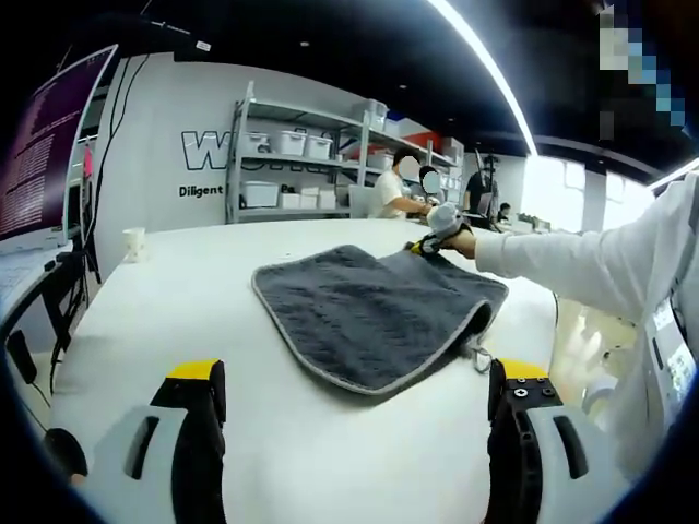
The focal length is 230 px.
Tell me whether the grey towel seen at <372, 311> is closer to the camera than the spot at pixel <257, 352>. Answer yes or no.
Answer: no
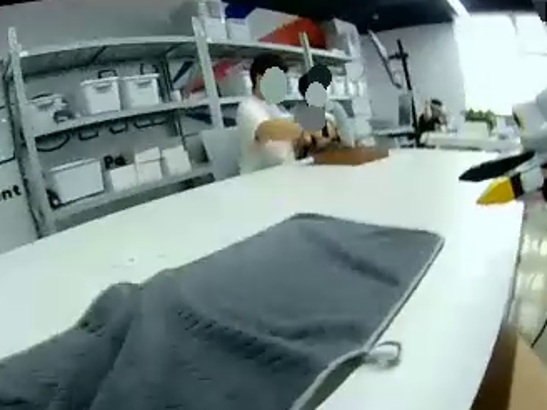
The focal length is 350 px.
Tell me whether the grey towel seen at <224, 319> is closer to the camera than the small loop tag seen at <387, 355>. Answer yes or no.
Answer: no
